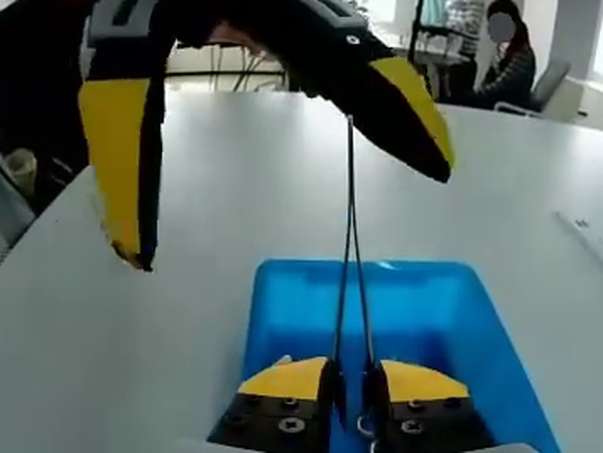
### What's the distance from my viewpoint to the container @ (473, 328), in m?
0.172 meters

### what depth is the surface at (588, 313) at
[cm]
21.1 centimeters

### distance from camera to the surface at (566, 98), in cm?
265.0 centimeters

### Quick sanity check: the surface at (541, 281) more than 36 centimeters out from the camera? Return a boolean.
false

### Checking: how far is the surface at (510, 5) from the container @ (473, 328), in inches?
81.0 inches

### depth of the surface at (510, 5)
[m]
1.428 meters

